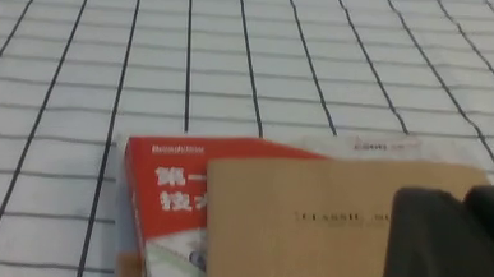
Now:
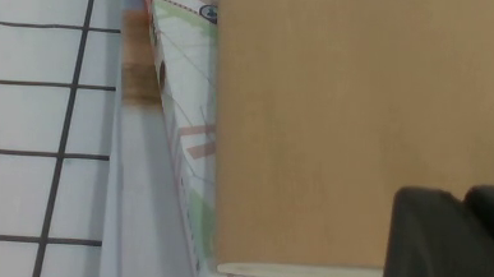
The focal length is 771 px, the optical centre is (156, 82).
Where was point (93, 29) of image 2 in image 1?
[88, 270]
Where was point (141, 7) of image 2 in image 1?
[134, 249]
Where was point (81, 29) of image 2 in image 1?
[76, 270]
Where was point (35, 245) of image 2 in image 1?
out of view
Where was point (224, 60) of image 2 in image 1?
out of view
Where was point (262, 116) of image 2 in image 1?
out of view
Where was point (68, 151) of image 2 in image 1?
out of view
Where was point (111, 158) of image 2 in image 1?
out of view
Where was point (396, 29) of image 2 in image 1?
out of view
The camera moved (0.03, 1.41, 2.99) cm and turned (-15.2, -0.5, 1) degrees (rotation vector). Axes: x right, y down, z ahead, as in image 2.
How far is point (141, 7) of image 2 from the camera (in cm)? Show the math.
Same point in image 1: (134, 249)
Lens distortion: small
Corrected for the turn = (134, 249) rotated by (15.2, 0.5, -1) degrees = (142, 42)
Parallax in y = 42 - 7 = 35 px
Pixels from centre = 42 - 82 = -40 px
Depth = (focal length * move down - pixels from centre * move ahead) / parallax = (771 * 1.41 - (-40) * 2.99) / 35 = (1087.11 - (-119.6)) / 35 = 1206.71 / 35 = 34.5 cm
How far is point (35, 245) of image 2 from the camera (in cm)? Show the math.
Same point in image 1: out of view, so can't triangulate
Estimated depth: about 25.9 cm
